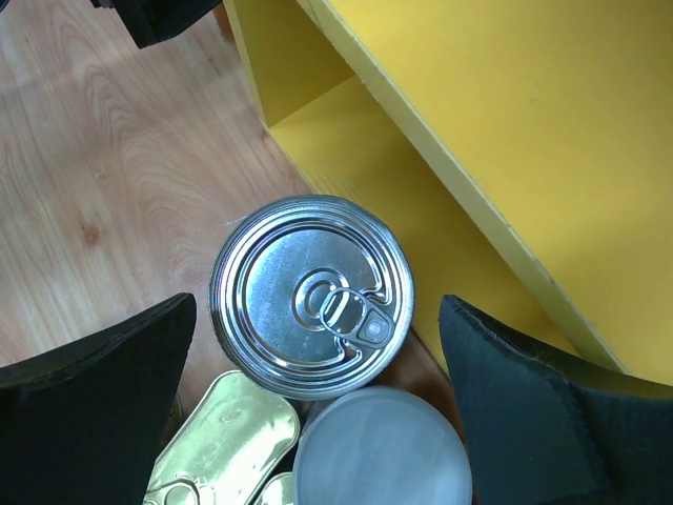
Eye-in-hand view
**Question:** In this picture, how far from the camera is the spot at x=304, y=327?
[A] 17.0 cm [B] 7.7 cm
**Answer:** A

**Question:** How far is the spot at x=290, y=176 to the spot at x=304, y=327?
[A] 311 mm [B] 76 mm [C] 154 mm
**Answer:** C

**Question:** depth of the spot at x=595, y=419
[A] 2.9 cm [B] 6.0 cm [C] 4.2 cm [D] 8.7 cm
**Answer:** B

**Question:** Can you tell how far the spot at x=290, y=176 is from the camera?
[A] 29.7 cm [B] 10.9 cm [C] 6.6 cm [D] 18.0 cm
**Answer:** A

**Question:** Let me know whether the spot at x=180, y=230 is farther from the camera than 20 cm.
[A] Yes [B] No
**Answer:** A

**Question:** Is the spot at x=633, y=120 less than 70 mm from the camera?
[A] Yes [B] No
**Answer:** B

